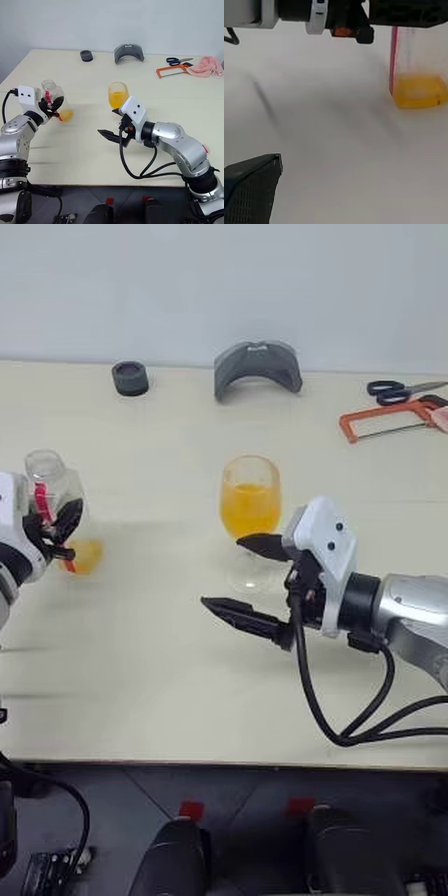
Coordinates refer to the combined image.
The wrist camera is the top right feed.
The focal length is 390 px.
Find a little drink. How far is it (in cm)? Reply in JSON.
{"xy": [418, 90], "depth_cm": 35.0}
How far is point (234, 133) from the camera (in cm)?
33.1
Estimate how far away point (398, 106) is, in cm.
35.7
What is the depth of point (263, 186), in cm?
8.8
